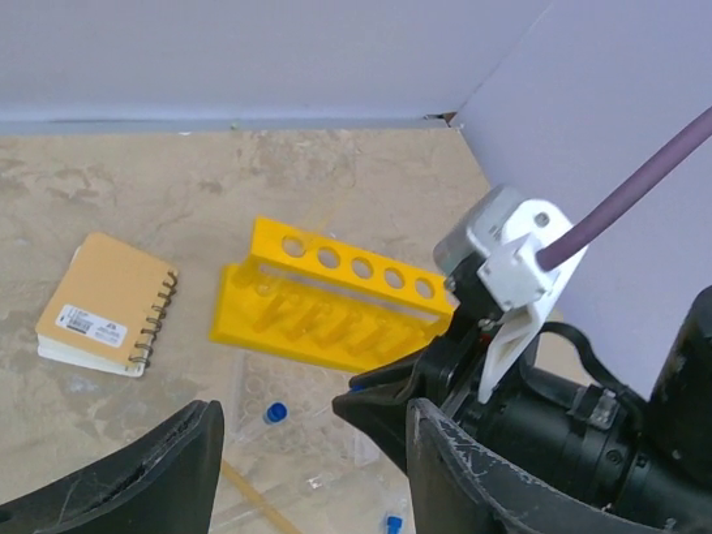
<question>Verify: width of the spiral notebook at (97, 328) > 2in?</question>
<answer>yes</answer>
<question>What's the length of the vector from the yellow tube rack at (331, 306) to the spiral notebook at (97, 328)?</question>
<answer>distance from the yellow tube rack at (331, 306) to the spiral notebook at (97, 328) is roughly 21.4cm</answer>
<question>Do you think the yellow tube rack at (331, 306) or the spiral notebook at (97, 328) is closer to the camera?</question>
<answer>Of the yellow tube rack at (331, 306) and the spiral notebook at (97, 328), nearest the camera position is the spiral notebook.</answer>
